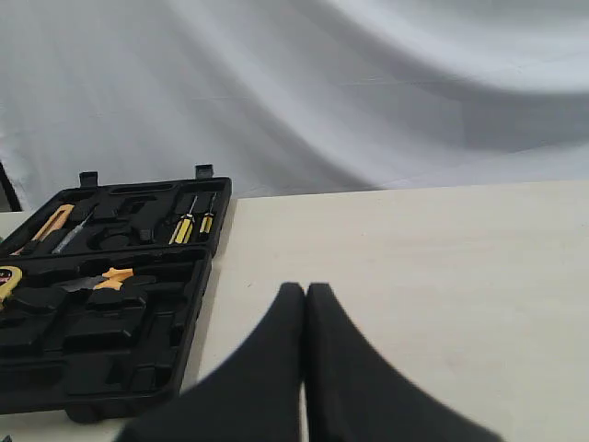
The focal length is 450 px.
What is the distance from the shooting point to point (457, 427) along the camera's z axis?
57 millimetres

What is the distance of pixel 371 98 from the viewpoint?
873mm

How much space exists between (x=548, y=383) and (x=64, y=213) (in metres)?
0.625

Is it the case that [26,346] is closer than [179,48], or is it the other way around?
[26,346]

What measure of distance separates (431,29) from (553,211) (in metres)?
0.428

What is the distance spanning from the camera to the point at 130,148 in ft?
2.628

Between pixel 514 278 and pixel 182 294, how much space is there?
13.34 inches

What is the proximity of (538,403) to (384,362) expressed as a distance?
327 mm

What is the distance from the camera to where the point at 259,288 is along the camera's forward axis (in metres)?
0.488

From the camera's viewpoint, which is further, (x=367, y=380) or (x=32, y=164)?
(x=32, y=164)

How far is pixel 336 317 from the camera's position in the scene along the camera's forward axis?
0.096 meters

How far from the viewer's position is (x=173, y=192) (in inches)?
27.44

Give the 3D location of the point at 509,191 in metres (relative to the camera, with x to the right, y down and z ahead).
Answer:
(0.312, -0.016, 0.661)

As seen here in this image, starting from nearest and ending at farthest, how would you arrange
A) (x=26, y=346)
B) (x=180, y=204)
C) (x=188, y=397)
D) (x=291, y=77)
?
(x=188, y=397)
(x=26, y=346)
(x=180, y=204)
(x=291, y=77)

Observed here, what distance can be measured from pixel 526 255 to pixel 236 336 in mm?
331

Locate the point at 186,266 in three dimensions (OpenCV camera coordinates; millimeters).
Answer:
(-118, 70, 500)

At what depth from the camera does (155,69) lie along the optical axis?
2.469ft

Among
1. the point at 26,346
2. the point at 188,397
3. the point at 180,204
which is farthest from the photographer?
the point at 180,204

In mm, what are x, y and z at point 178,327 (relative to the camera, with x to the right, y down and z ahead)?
(-103, 111, 406)

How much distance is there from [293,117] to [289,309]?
29.74 inches

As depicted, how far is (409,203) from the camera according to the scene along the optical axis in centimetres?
65.0

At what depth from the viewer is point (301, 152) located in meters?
0.858

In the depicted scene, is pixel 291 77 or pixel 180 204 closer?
pixel 180 204
